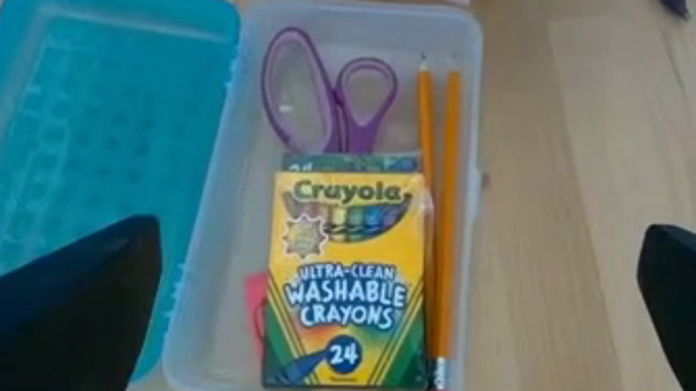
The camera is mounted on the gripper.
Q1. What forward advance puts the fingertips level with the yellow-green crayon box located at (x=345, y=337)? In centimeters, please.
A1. 14.6 centimeters.

